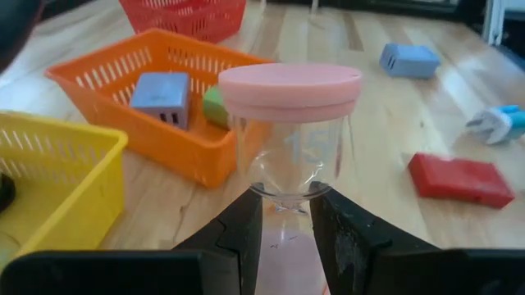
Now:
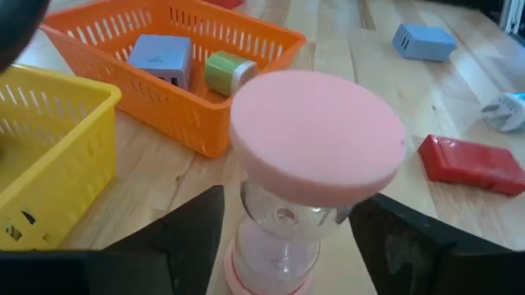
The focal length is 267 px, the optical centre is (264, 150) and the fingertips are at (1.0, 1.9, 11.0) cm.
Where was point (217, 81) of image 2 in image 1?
[215, 114]
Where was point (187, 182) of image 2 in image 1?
[190, 212]
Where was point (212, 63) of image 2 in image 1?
[210, 97]
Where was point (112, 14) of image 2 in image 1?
[116, 57]
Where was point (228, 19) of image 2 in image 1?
[221, 55]
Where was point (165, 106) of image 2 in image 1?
[167, 144]
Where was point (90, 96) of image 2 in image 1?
[101, 141]
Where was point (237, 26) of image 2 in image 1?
[230, 61]
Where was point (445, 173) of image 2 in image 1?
[433, 189]
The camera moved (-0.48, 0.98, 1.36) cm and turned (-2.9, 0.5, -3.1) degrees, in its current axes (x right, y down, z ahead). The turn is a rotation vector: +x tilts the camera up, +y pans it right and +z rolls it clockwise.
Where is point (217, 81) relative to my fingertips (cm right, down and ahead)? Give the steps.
In image 1: (215, 114)
Lens distortion: small
With the camera's turn undone = (215, 114) rotated by (2.9, -0.5, 3.1) degrees = (215, 97)
Parallax in y = 97 - 81 = 16 px
Pixels from centre = 97 - 150 = -53 px
Depth = (focal length · move down - pixels from centre · move ahead) / parallax = (267 · 0.98 - (-53) · 1.36) / 16 = (261.66 - (-72.08)) / 16 = 333.74 / 16 = 20.9 cm
Right of the camera = (x - centre x) · depth / focal length = (217 - 264) · 20.9 / 267 = -3.7 cm
Down from the camera = (y - centre y) · depth / focal length = (81 - 150) · 20.9 / 267 = -5.4 cm
From the fingertips = (right, down, depth) - fingertips = (-3.7, -5.4, 20.9) - (1.0, 1.9, 11.0) = (-4.7, -7.3, 9.9) cm
Is that point where the fingertips would close? no
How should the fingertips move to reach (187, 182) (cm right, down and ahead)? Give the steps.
In image 1: (190, 212)
Lens distortion: small
With the camera's turn undone = (190, 212) rotated by (2.9, -0.5, 3.1) degrees = (185, 194)
Parallax in y = 194 - 182 = 12 px
Pixels from centre = 194 - 150 = 44 px
Depth = (focal length · move down - pixels from centre · move ahead) / parallax = (267 · 0.98 - 44 · 1.36) / 12 = (261.66 - 59.84) / 12 = 201.82 / 12 = 16.8 cm
Right of the camera = (x - centre x) · depth / focal length = (187 - 264) · 16.8 / 267 = -4.8 cm
Down from the camera = (y - centre y) · depth / focal length = (182 - 150) · 16.8 / 267 = 2.0 cm
From the fingertips = (right, down, depth) - fingertips = (-4.8, 2.0, 16.8) - (1.0, 1.9, 11.0) = (-5.8, 0.1, 5.8) cm
Is that point where the fingertips would close? no
